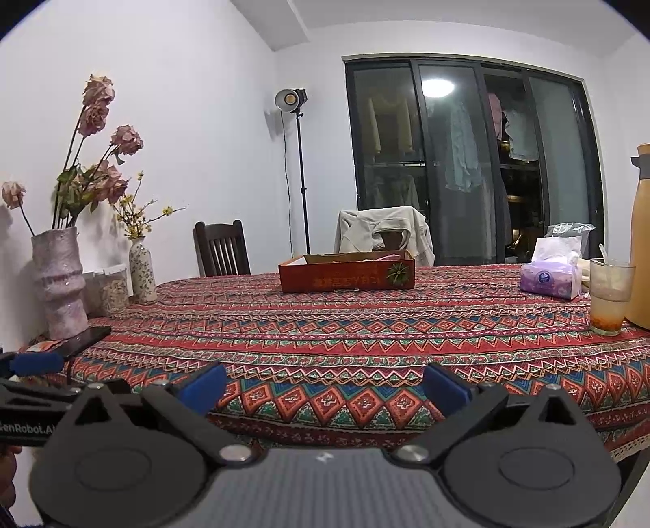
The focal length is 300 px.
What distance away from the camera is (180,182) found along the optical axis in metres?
1.104

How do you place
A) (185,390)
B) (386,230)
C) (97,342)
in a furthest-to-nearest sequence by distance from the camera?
1. (386,230)
2. (97,342)
3. (185,390)

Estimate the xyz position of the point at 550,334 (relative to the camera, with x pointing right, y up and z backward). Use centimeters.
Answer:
(32.7, -5.9, -35.0)

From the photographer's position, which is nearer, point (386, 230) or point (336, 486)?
point (336, 486)

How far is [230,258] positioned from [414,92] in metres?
2.022

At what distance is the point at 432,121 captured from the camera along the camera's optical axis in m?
2.098

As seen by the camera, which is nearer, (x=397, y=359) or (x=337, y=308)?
(x=397, y=359)

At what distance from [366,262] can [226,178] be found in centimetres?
111.9

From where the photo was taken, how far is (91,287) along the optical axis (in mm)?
631

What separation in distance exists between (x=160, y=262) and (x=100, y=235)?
1.017 feet

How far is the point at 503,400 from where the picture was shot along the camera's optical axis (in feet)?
0.244

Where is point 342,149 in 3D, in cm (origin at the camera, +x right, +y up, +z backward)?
(12.4, 110.6, -213.3)

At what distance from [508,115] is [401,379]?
3396 mm

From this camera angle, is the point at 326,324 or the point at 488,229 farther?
the point at 488,229

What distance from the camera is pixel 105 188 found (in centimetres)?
47.8

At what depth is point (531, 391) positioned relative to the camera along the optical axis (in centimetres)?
23.5

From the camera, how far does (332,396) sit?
284mm

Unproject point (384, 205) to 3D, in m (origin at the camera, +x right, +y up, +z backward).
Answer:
(0.470, 0.718, -2.366)

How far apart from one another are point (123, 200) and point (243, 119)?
3.972 feet

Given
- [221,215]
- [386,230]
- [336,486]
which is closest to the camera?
[336,486]

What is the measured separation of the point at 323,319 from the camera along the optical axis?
53.0 cm

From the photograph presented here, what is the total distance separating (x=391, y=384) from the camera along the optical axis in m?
0.296

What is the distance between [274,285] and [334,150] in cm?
167.6
